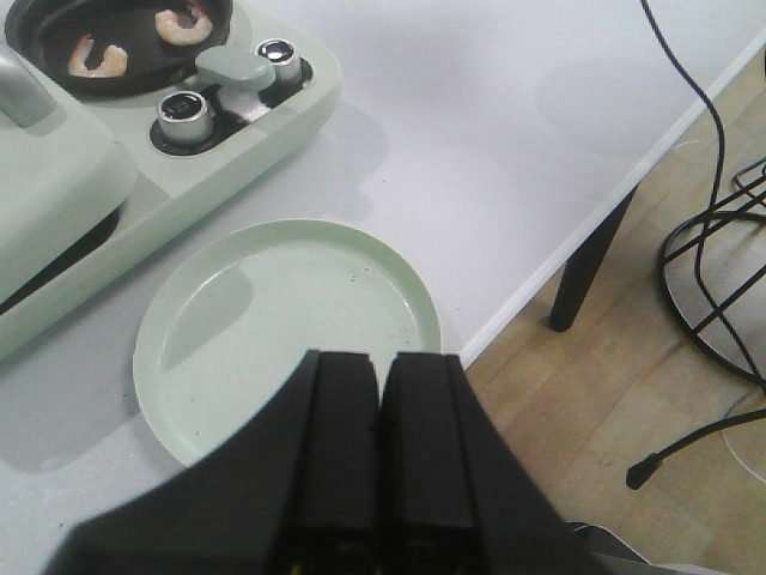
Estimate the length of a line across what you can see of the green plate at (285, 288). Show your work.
True size ≈ 18.1 cm
Edges: (134, 379), (411, 268)
Size in the image = √((411 − 134)² + (379 − 268)²) = 298 px
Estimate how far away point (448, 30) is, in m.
0.585
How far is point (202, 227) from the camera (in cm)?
43.1
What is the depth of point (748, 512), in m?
1.123
